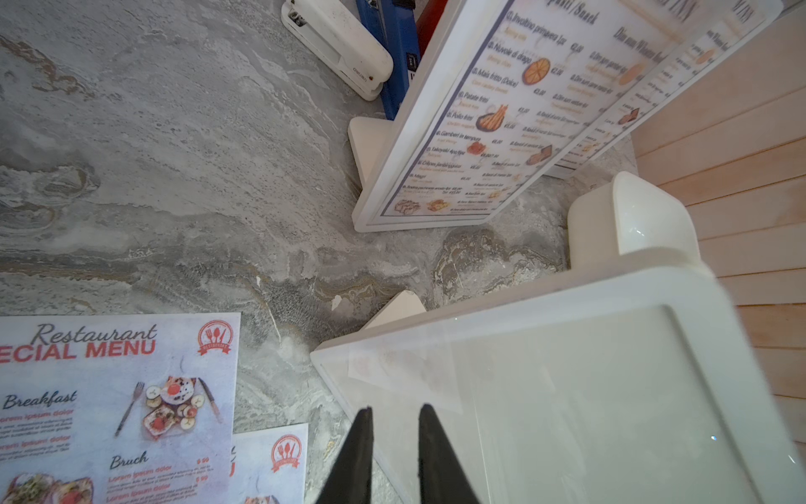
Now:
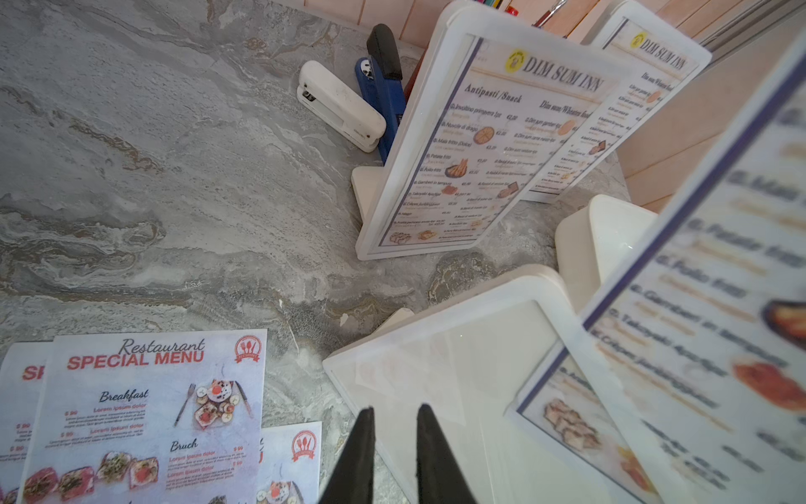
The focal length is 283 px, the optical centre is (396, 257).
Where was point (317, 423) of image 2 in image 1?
[303, 426]
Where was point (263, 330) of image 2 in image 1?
[236, 314]
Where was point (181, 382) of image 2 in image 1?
[124, 380]
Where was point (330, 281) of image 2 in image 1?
[320, 256]
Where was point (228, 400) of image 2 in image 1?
[189, 401]
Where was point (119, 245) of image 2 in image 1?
[30, 195]
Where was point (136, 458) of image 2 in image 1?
[61, 481]
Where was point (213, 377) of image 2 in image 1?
[168, 374]
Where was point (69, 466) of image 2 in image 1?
out of view
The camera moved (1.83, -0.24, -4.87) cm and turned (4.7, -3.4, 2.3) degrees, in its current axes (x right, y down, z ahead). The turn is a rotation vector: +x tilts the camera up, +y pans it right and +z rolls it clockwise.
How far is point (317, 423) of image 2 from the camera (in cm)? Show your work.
In image 1: (303, 426)
Lens distortion: small, but non-square pixels can throw off triangulation
Depth ≈ 25.1 cm
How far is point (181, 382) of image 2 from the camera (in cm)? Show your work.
In image 1: (124, 380)
Lens distortion: small, but non-square pixels can throw off triangulation
Depth ≈ 22.0 cm
